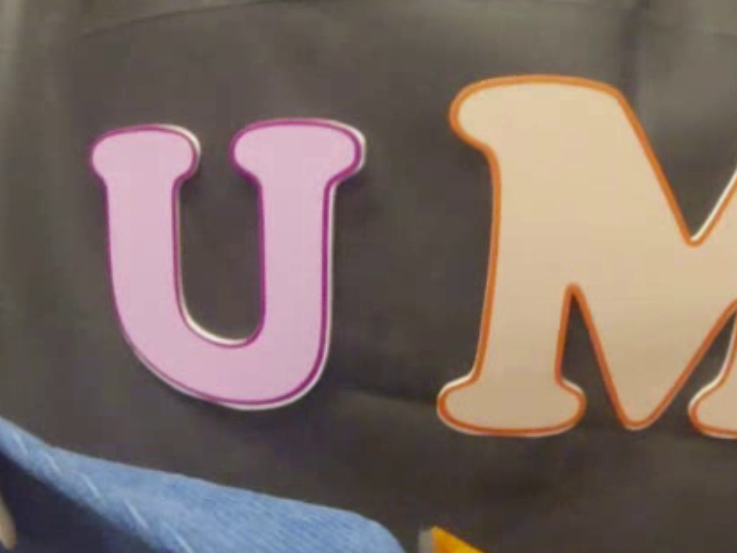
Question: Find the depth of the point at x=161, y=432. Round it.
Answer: Around 50 centimetres

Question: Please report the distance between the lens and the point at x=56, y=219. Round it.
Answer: Around 54 centimetres

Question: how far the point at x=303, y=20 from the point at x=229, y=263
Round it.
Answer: Around 25 centimetres

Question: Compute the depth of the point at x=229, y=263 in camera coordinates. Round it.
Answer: Around 48 centimetres

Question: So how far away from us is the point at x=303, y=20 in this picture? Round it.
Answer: Around 45 centimetres

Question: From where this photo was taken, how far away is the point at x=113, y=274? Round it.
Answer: Around 52 centimetres

